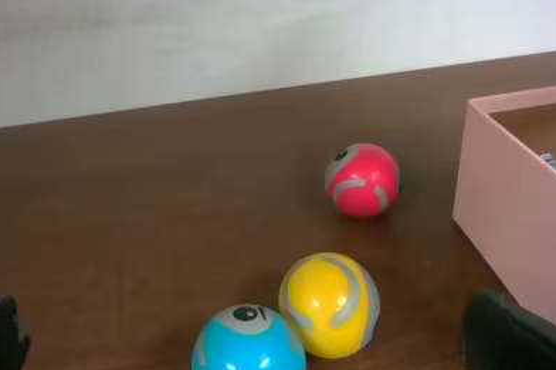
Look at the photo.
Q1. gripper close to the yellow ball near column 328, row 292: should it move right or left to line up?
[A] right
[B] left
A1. [A]

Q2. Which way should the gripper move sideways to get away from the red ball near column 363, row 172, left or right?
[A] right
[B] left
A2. [B]

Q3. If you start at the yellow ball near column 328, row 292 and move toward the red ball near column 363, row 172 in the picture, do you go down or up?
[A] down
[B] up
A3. [B]

